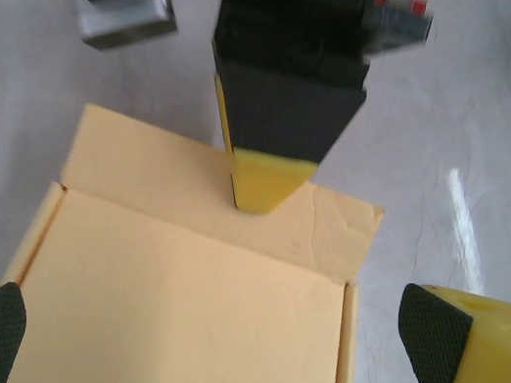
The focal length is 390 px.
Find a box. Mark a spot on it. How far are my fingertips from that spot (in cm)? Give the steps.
Where the fingertips would meet: at (212, 306), depth ≈ 9.3 cm
Box: at (161, 289), depth ≈ 16.5 cm
Forward = object depth - fingertip depth = 16.5 - 9.3 = 7.2 cm
Right of the fingertips ≈ -2.1 cm
Down from the fingertips ≈ 2.0 cm
Straight-line distance = √(forward² + right² + down²) = √(7.2² + (-2.1)² + 2.0²) = 7.8 cm
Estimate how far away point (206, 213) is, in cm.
17.7
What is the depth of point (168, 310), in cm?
16.3
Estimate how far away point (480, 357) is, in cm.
6.7
